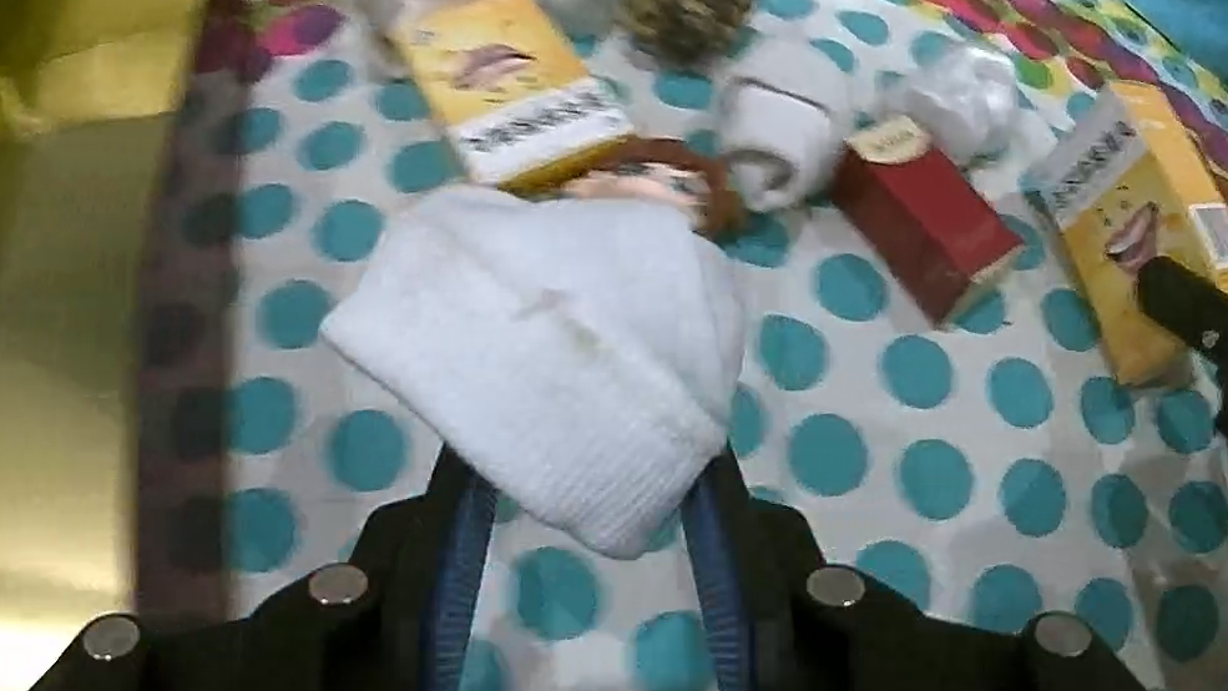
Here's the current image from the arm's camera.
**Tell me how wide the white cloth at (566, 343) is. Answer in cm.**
5.6 cm

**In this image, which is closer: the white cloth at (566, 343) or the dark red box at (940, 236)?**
The white cloth

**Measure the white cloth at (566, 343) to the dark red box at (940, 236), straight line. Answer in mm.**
155 mm

